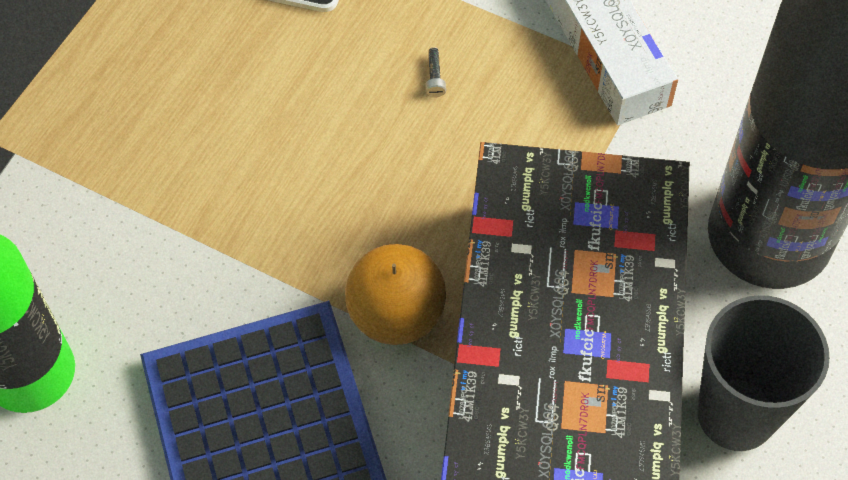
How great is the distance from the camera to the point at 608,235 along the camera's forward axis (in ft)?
2.998

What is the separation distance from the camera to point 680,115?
3.474ft

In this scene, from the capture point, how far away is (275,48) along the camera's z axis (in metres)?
1.090

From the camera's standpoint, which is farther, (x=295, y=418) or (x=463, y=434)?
(x=295, y=418)

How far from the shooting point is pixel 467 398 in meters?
0.861

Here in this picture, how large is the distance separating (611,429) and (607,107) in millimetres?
296

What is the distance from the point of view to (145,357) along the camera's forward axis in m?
0.952

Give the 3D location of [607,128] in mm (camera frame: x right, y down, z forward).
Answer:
(134, -81, 1053)

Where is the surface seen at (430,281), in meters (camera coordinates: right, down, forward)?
(0.004, 0.027, 0.933)

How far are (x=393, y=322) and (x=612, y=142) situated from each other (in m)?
0.233

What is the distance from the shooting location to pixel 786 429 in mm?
940

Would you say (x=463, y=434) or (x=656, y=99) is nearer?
(x=463, y=434)

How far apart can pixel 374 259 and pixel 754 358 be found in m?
0.252

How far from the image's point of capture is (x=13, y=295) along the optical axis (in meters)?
0.835

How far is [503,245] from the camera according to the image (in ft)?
2.988

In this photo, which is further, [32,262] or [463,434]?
[32,262]

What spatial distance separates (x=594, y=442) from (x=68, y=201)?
42.1 centimetres

